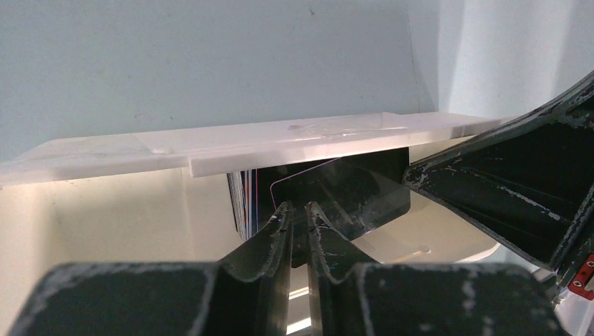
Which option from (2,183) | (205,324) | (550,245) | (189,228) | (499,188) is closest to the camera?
(205,324)

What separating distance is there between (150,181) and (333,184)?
9.3 cm

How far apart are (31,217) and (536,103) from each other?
38.4 centimetres

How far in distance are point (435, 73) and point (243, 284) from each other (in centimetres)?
22.1

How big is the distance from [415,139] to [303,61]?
76 millimetres

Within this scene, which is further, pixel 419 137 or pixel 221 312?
pixel 419 137

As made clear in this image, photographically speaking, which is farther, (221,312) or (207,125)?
(207,125)

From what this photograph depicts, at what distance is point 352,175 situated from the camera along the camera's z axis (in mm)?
165

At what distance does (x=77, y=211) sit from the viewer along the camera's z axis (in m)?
0.147

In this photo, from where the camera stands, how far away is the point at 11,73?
0.401ft

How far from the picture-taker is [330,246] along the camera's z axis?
89mm

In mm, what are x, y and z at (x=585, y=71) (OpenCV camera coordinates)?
(290, -97, 302)

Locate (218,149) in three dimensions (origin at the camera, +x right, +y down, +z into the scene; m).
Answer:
(-0.030, -0.007, 0.117)

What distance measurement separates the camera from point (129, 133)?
0.474 feet

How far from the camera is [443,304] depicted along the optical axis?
3.1cm

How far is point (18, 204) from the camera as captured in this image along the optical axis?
136 mm

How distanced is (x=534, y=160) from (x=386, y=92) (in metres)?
0.099

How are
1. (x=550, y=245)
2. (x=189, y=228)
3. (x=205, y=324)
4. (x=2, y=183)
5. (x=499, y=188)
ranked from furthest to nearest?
(x=189, y=228) → (x=499, y=188) → (x=550, y=245) → (x=2, y=183) → (x=205, y=324)

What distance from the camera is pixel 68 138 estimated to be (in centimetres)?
13.6

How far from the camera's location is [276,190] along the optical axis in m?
0.150

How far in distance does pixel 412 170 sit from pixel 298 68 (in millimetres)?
87

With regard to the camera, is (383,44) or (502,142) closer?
(502,142)

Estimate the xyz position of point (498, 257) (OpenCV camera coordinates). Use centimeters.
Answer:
(23.6, 10.5, 35.2)
